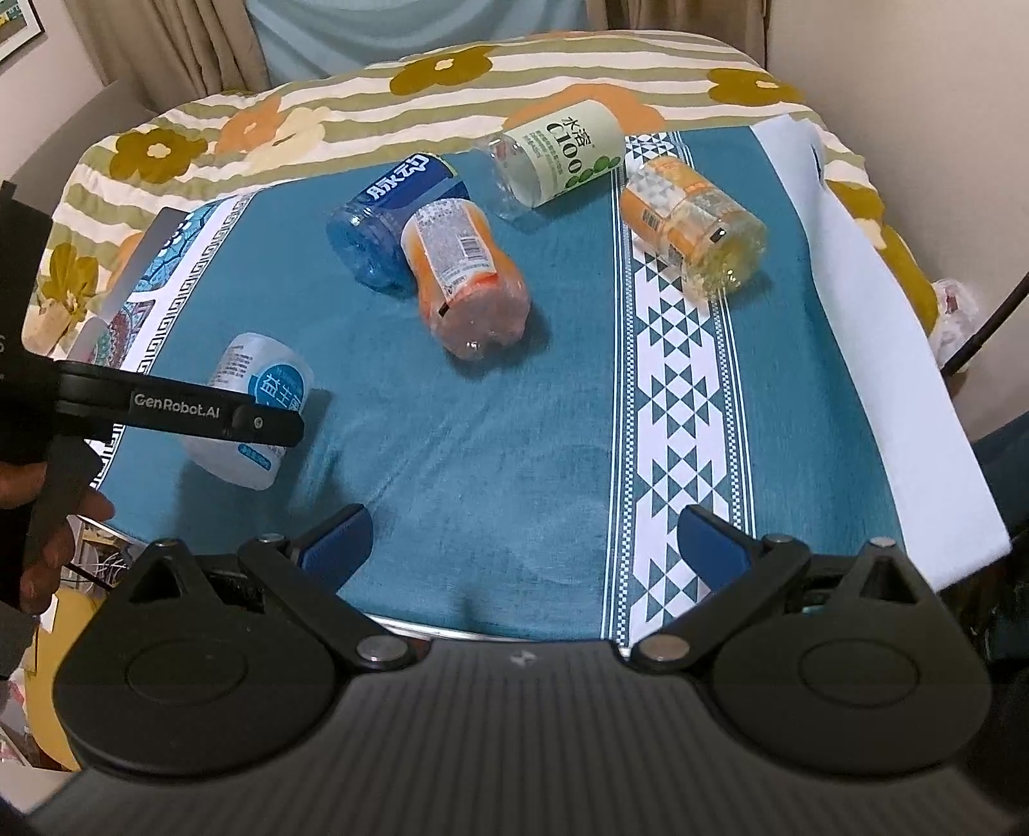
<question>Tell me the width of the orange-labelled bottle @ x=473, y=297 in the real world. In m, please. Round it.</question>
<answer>about 0.05 m</answer>
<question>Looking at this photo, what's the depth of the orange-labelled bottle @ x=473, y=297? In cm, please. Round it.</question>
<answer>about 23 cm</answer>
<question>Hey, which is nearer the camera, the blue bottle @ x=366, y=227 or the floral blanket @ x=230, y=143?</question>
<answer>the blue bottle</answer>
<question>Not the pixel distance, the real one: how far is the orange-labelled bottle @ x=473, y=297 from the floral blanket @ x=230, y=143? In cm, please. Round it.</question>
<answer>about 127 cm</answer>
